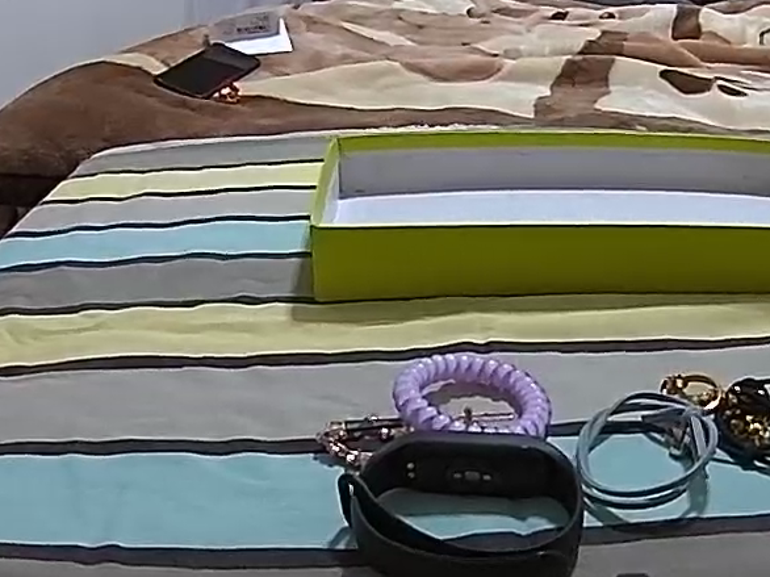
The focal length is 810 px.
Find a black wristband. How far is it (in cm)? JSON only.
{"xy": [444, 463], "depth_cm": 23.1}
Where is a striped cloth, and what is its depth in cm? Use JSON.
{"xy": [72, 522], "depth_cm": 21.6}
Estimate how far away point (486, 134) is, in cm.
45.6
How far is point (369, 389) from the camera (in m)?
0.282
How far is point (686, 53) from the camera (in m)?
1.157
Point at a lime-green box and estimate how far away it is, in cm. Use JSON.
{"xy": [553, 238], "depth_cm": 33.2}
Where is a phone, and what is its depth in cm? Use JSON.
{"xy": [210, 71], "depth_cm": 95.2}
